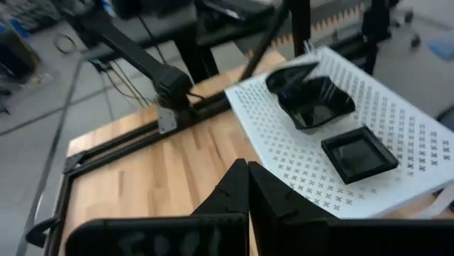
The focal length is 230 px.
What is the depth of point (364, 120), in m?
0.334
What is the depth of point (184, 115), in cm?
63.6
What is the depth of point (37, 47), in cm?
421.6
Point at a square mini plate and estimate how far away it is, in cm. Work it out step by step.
Pixel: (362, 158)
Opposite edges: (332, 163), (384, 145)
Span in pixels = sqrt((384 - 332)^2 + (163 - 145)^2) = 55 px
Physical span ≈ 6.6 cm
Distance from the camera = focal length * physical span / span in pixels = 230 * 6.6 / 55 = 27.6 cm
